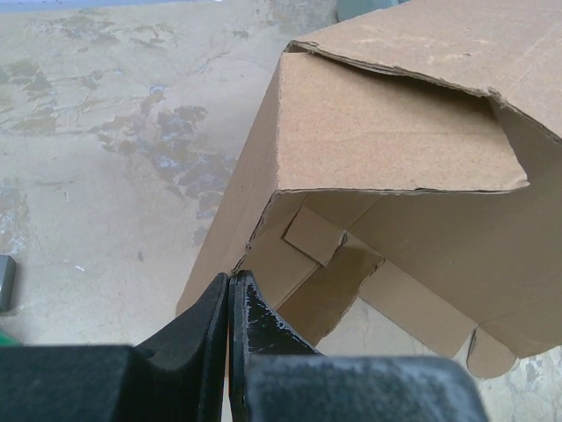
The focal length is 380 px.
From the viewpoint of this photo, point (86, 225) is 34.3 cm away.
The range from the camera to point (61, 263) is 32.1 cm.
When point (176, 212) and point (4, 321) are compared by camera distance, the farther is point (176, 212).
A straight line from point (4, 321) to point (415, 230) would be 37.7 cm long.
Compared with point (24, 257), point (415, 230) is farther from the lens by 7.0 cm.
